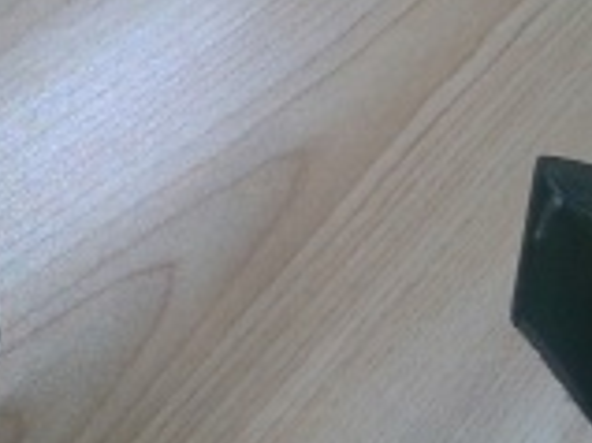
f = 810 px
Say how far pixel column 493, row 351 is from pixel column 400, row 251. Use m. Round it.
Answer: ~0.03 m
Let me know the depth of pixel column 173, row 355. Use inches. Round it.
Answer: ~6 in
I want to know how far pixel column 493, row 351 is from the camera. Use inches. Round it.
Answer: ~7 in
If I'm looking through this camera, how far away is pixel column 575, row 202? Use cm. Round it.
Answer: ~10 cm
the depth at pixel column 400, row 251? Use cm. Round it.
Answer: ~17 cm
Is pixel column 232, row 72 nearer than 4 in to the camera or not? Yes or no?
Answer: no
